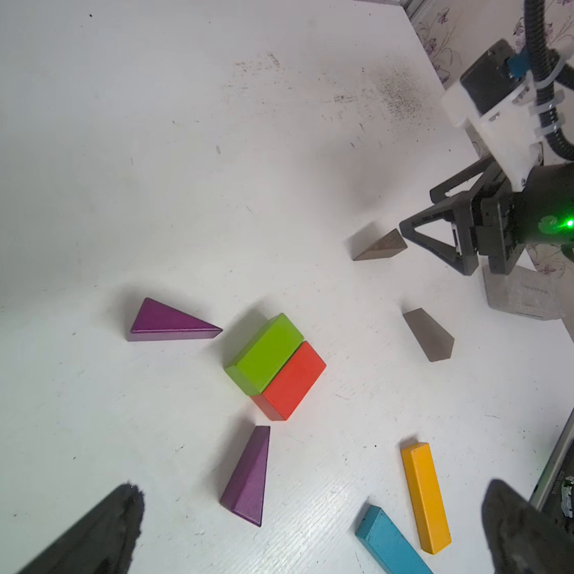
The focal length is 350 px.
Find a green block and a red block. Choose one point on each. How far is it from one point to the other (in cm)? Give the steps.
Green block: pixel (269, 349), depth ≈ 28.1 cm
Red block: pixel (286, 390), depth ≈ 27.9 cm
Difference across the image ≈ 3.3 cm
Depth difference = 28.1 - 27.9 = 0.2 cm
Straight-line distance = √(difference across the image² + depth difference²) = √(3.3² + 0.2²) = 3.3 cm
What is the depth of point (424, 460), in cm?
35.3
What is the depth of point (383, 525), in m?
0.310
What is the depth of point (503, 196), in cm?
26.6
